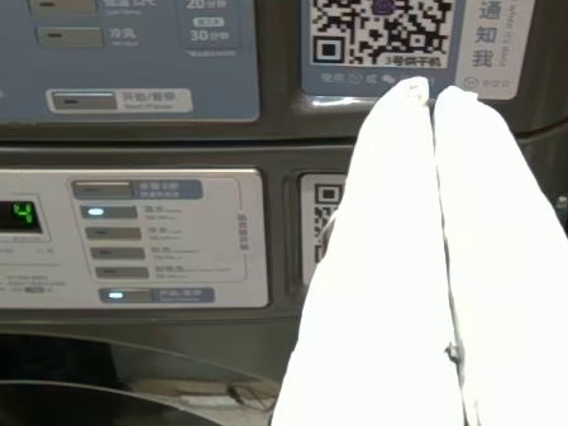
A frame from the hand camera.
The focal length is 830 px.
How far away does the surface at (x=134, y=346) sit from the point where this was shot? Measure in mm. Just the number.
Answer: 506
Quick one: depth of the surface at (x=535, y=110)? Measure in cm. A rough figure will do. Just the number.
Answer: 39
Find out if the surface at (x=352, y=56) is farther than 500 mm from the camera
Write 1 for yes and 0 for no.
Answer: 0
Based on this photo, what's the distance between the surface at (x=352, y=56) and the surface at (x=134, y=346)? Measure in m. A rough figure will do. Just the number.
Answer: 0.24
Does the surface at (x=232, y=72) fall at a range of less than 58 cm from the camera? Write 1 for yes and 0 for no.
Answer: 1
